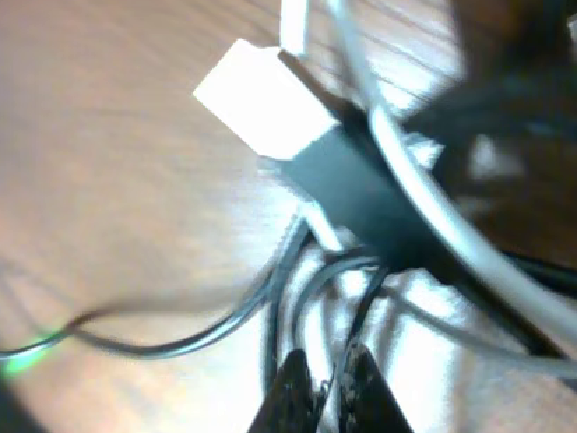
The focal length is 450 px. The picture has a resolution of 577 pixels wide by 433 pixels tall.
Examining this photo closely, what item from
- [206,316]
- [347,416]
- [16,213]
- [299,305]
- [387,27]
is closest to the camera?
[347,416]

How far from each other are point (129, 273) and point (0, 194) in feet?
0.26

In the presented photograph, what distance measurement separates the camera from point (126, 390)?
226mm

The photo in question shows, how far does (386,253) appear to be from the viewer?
100 mm

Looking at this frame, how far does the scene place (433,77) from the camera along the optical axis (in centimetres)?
8.5

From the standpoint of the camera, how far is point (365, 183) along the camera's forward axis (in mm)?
94

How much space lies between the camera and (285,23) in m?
0.10

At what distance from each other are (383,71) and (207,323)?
0.357 ft

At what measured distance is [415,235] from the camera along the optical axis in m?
0.09

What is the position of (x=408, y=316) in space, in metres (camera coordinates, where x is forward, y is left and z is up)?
(0.111, -0.030, -0.025)

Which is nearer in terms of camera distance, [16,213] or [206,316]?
[206,316]

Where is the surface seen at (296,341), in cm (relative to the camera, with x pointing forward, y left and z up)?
(13.6, -0.3, -3.8)

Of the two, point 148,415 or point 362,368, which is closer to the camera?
point 362,368

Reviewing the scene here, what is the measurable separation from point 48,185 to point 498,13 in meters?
0.17

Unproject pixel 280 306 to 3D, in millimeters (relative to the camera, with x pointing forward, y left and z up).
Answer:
(135, 2, -27)

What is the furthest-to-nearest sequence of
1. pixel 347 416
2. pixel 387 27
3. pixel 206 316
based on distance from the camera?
1. pixel 206 316
2. pixel 387 27
3. pixel 347 416

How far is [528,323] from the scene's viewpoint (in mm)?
93

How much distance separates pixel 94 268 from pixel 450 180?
0.15 meters

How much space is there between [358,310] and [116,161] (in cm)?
9.2

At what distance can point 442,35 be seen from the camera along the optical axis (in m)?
0.08

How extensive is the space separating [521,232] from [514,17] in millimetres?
40

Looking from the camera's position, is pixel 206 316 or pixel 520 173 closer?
pixel 520 173

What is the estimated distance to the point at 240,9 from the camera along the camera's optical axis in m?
0.10
